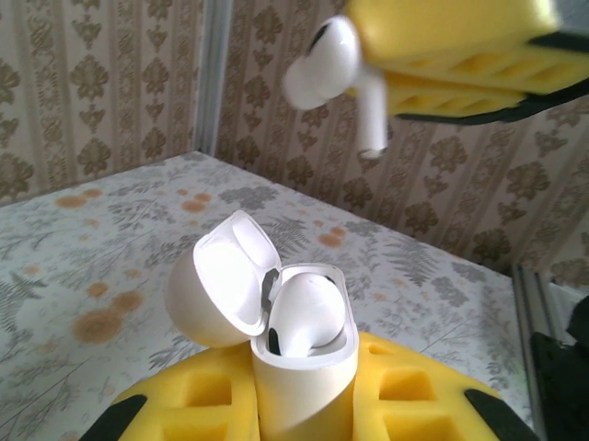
How far do you reckon the spot at pixel (571, 292) is from the spot at pixel (32, 144)? I need it in centimeters. Digits only.
93.0
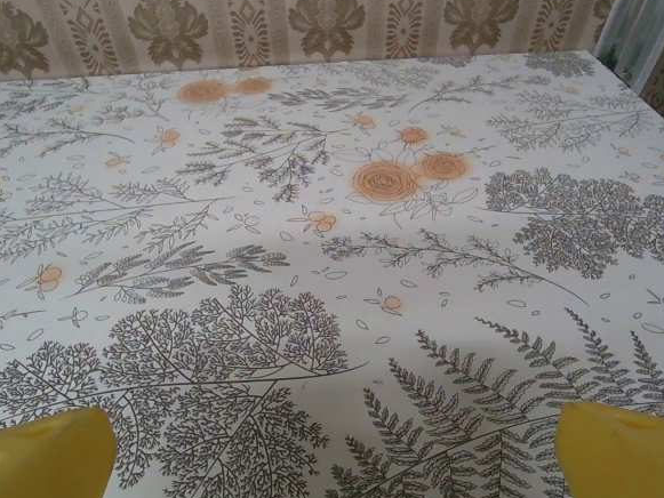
How far do you reckon the spot at pixel (24, 47) is from the spot at pixel (142, 183)? I need it in centimeters. Digits only.
24.5
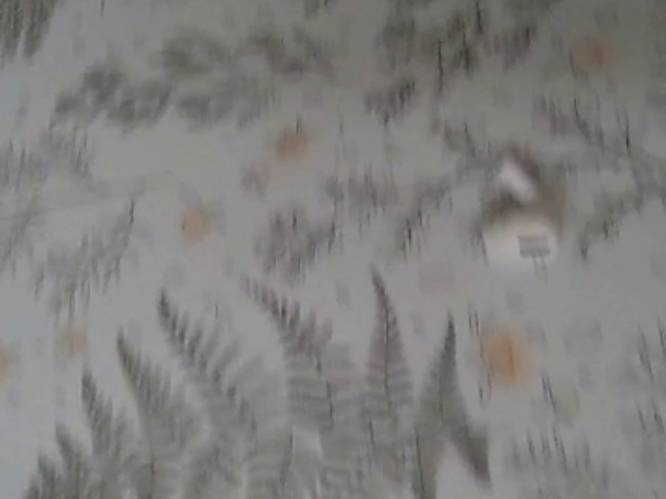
How far do you reckon the spot at pixel (469, 130) is from the spot at pixel (501, 424)? I need it in centimeters. Digits only.
9.1
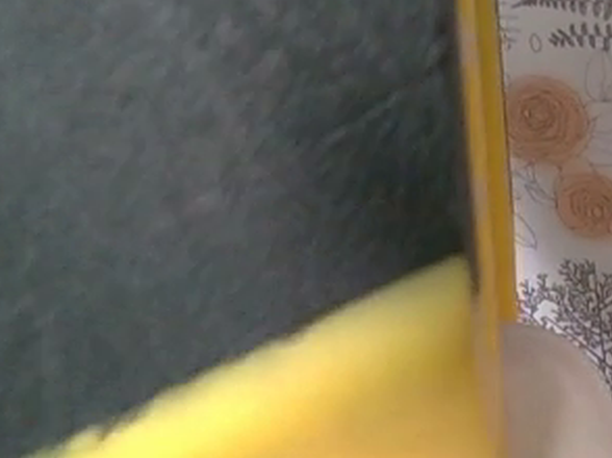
How far do you reckon the spot at pixel (36, 78) is from the spot at pixel (304, 163)? I need it in centimeters. Digits only.
1.6
